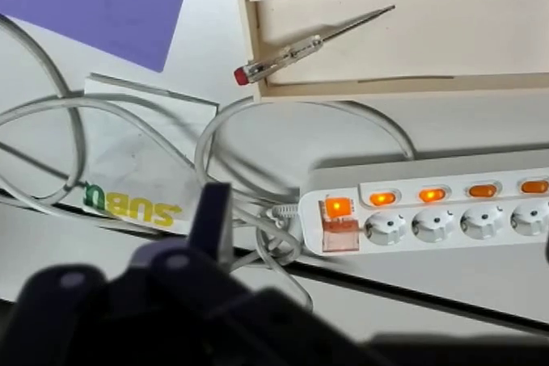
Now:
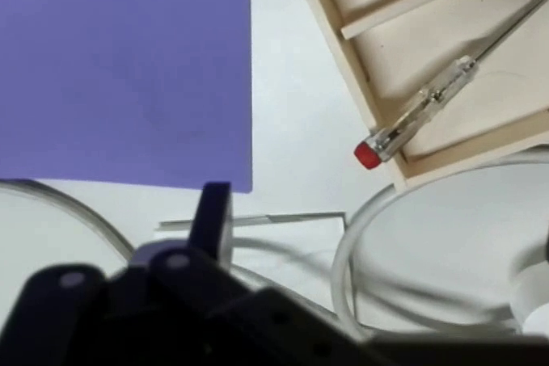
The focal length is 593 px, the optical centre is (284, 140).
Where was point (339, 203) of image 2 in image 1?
[216, 97]
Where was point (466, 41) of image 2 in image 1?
[323, 24]
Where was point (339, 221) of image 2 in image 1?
[213, 108]
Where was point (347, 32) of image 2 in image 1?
out of view
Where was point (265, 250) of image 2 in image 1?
[159, 112]
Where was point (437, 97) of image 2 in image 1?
[293, 55]
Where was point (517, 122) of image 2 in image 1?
[338, 83]
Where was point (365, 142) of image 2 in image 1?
[242, 68]
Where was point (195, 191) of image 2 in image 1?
[122, 59]
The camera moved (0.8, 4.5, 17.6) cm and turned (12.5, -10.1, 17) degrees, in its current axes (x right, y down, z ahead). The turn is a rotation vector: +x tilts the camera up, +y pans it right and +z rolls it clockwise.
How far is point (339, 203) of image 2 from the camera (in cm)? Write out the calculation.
In image 1: (216, 97)
Lens distortion: small
With the camera's turn undone = (216, 97) rotated by (-12.5, 10.1, -17) degrees = (329, 232)
Parallax in y = 232 - 203 = 29 px
Pixels from centre = 232 - 140 = 92 px
Depth = (focal length * move down - pixels from centre * move ahead) / parallax = (593 * 4.5 - 92 * 17.6) / 29 = (2668.5 - 1619.2) / 29 = 1049.3 / 29 = 36.2 cm
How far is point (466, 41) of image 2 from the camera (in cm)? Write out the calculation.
In image 1: (323, 24)
Lens distortion: small
With the camera's turn undone = (323, 24) rotated by (-12.5, 10.1, -17) degrees = (410, 130)
Parallax in y = 130 - 41 = 89 px
Pixels from centre = 130 - 140 = -10 px
Depth = (focal length * move down - pixels from centre * move ahead) / parallax = (593 * 4.5 - (-10) * 17.6) / 89 = (2668.5 - (-176)) / 89 = 2844.5 / 89 = 32.0 cm
